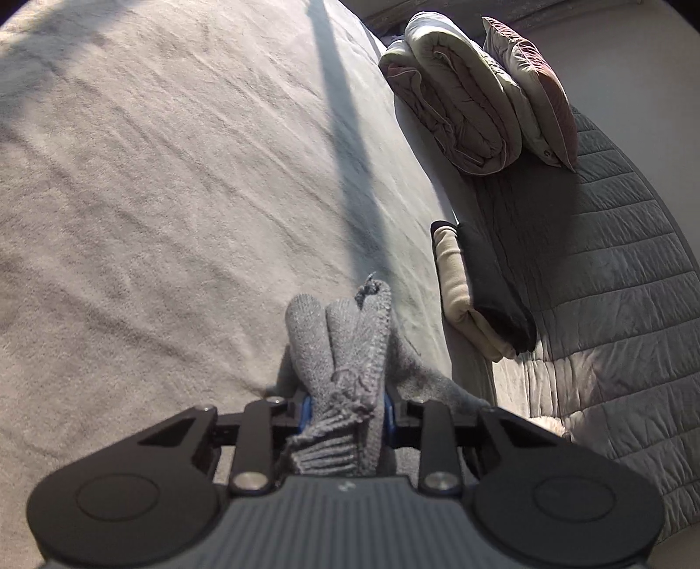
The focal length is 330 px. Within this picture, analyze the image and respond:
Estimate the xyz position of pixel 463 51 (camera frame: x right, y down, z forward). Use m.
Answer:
(0.311, -0.673, 0.622)

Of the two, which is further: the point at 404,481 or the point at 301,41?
the point at 301,41

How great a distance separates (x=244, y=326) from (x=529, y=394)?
2.243ft

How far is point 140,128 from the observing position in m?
0.143

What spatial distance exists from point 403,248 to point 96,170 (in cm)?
32.1

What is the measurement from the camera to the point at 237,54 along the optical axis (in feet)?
0.794

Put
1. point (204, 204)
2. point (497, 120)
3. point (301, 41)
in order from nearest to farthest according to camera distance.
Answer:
point (204, 204), point (301, 41), point (497, 120)

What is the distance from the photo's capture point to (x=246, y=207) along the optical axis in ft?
0.644

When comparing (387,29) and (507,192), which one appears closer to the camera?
(507,192)

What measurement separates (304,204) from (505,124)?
0.874 m

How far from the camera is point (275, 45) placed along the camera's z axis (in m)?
0.314

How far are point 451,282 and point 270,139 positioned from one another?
29.1cm

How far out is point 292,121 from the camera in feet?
0.927

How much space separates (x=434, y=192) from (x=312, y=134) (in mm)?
348

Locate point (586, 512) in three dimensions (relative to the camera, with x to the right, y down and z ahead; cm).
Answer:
(4.8, 4.0, 4.1)

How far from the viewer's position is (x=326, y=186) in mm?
286

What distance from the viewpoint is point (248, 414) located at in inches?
3.63

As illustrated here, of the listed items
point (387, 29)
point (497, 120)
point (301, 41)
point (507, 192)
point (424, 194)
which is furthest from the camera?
point (387, 29)

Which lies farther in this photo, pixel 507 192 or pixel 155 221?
pixel 507 192

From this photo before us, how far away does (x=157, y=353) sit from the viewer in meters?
0.125

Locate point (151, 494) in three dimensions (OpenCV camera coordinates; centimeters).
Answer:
(-3.9, 3.8, 5.0)

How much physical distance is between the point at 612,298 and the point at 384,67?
2.851ft

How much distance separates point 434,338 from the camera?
366 millimetres
